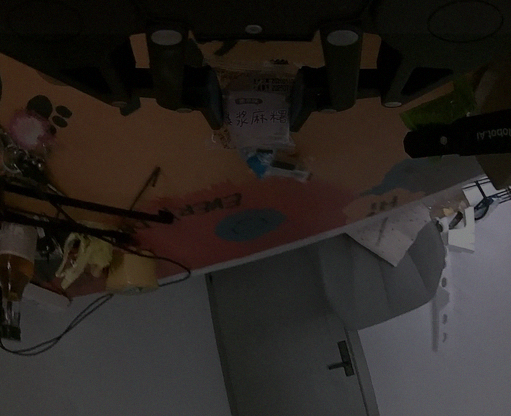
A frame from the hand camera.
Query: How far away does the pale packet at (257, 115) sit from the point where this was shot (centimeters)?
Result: 12.0 centimetres
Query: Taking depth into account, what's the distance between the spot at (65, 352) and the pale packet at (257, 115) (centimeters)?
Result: 82.8 centimetres
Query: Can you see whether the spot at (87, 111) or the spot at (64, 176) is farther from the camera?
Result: the spot at (64, 176)
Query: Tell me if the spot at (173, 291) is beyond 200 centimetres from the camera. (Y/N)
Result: N
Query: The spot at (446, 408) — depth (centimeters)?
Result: 128.6 centimetres
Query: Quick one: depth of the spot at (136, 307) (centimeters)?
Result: 107.9 centimetres
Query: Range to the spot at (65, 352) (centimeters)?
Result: 61.4 centimetres
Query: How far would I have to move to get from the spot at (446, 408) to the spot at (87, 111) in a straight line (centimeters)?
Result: 219.5 centimetres
